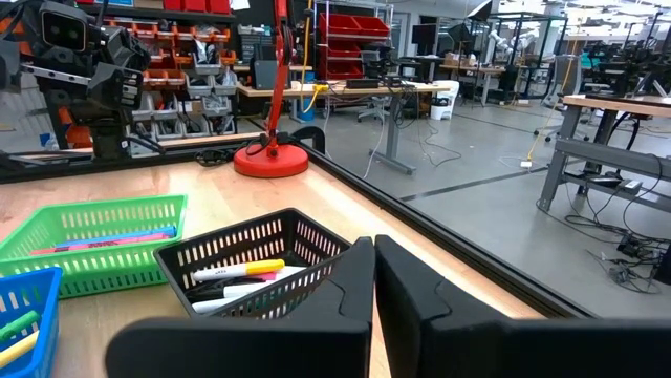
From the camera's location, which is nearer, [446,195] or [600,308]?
[600,308]

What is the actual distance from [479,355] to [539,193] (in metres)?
3.038

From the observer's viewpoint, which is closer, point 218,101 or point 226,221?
point 226,221

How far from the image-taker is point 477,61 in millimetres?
5084

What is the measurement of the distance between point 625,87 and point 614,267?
105.4 centimetres

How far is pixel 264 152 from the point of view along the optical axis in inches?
26.49

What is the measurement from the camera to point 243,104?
136.24 inches

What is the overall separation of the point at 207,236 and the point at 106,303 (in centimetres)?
10.9

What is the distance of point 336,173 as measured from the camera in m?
0.640

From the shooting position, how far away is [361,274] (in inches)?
3.00

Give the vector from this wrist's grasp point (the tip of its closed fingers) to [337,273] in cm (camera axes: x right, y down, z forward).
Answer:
(-1.0, 0.0, -3.2)

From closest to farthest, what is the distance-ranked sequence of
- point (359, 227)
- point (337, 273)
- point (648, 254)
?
point (337, 273) < point (359, 227) < point (648, 254)

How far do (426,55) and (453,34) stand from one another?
54.5cm

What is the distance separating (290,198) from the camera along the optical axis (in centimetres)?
54.6

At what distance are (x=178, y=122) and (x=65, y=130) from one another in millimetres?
702

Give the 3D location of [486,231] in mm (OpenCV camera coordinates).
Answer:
(931, 260, 2094)

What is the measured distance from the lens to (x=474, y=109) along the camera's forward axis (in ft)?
17.474

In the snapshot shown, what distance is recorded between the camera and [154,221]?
1.334 feet

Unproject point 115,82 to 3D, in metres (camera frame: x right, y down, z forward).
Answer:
(-0.308, -0.149, 0.473)

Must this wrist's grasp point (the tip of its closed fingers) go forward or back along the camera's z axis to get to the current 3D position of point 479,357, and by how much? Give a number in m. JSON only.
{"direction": "back", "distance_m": 0.068}

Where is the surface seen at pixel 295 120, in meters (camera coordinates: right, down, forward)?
(-0.555, -0.941, 4.678)

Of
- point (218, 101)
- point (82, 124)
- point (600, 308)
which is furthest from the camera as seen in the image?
point (218, 101)

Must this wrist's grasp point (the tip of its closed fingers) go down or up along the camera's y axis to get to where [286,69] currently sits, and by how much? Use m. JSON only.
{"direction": "up", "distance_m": 0.189}

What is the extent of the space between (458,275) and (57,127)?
8.517 feet

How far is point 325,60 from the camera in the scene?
4733 mm

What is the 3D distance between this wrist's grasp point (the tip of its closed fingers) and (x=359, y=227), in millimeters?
363

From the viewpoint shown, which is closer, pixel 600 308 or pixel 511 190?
pixel 600 308
